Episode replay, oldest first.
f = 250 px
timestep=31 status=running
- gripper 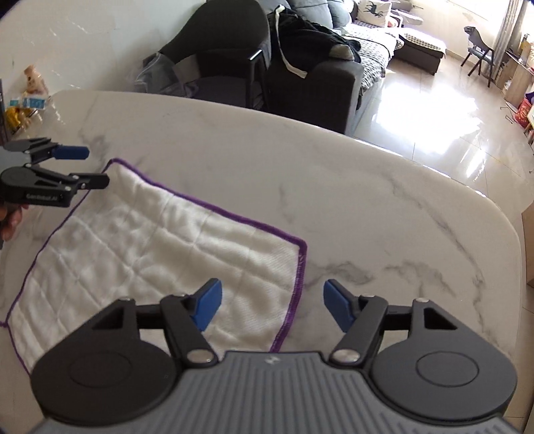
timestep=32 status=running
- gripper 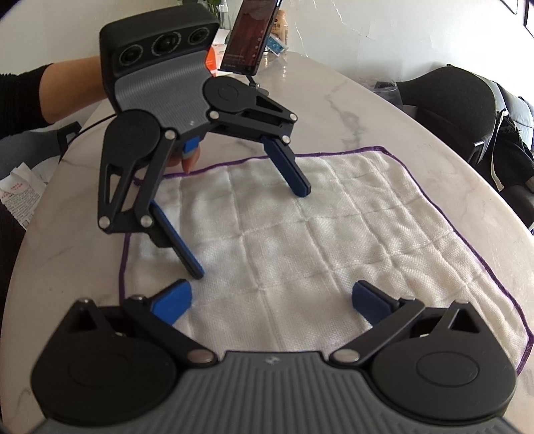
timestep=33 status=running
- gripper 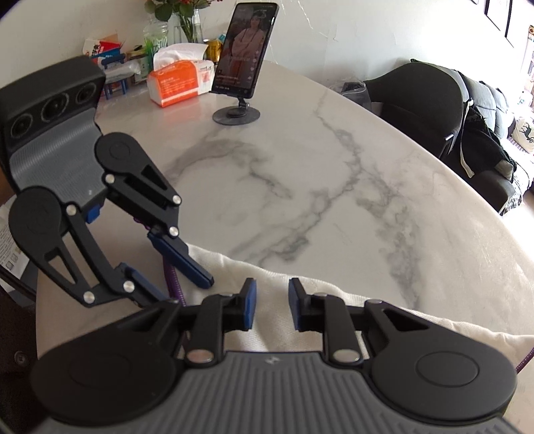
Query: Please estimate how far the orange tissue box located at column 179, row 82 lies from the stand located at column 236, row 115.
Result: 16.8 centimeters
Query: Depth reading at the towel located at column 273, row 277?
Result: 18.5 centimeters
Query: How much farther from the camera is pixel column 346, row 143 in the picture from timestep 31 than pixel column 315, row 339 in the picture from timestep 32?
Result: 12.9 centimeters
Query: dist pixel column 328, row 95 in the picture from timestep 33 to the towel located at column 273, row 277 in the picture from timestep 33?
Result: 47.3 centimeters
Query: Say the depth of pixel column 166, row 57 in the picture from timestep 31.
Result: 74.5 centimeters
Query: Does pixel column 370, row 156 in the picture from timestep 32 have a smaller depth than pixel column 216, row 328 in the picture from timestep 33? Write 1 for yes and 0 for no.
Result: 0
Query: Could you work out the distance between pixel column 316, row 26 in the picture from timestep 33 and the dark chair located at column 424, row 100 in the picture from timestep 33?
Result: 54.1 centimeters
